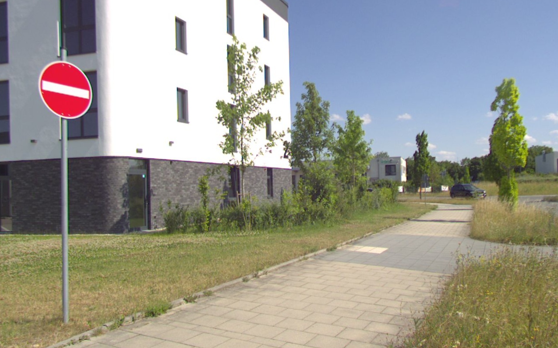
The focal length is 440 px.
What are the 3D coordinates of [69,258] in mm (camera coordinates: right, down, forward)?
(-4598, 1810, 9637)

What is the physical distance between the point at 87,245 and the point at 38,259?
2.48 m

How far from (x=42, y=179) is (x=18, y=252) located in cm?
671

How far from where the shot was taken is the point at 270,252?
944 centimetres

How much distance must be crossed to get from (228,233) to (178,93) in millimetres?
9133

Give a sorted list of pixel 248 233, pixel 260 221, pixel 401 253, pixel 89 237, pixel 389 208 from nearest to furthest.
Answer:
pixel 401 253
pixel 248 233
pixel 260 221
pixel 89 237
pixel 389 208

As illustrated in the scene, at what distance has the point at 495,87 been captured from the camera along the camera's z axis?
19031mm

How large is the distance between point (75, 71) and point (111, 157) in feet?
40.4

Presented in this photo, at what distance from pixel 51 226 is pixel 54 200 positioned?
0.99 meters

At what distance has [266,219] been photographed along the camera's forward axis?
14521 mm

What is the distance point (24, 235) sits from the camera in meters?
17.3

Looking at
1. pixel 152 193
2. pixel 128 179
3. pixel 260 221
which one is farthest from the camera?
pixel 152 193

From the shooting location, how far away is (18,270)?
27.5 ft

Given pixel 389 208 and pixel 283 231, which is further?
pixel 389 208

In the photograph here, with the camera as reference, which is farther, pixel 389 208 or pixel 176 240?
pixel 389 208

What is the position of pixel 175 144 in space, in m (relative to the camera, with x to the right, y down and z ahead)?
(-4.62, -1.27, 19.65)

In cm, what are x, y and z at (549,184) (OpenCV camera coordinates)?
(3164, 122, 5089)

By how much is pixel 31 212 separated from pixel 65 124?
3.63 m

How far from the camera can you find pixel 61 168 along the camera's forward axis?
17.0m

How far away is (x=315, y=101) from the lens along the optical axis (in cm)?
2194

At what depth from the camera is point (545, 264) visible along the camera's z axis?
6457mm

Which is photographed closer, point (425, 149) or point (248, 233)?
point (248, 233)

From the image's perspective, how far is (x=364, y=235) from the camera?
1246cm
